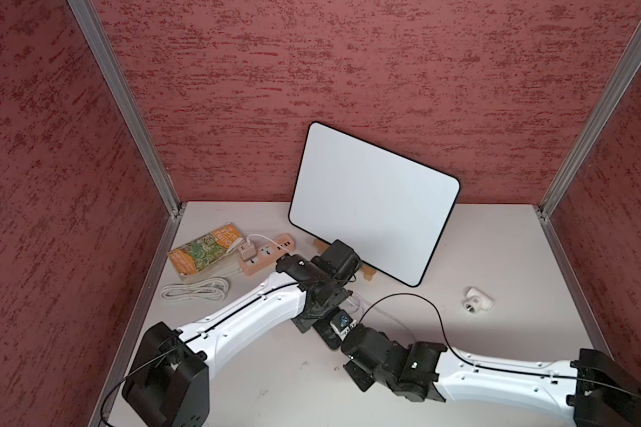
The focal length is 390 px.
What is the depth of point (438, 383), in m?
0.549
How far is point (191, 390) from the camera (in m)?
0.426
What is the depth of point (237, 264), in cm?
107.0
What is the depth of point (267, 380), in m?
0.890
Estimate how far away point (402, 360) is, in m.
0.629
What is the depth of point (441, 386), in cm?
54.7
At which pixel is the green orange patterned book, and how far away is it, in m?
(216, 253), 1.076 m
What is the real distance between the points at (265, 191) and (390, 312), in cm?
55.2
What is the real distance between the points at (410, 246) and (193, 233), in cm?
64.5
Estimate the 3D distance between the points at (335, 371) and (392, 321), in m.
0.192
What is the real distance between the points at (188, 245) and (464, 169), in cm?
83.5
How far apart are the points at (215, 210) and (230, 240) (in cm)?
17.7
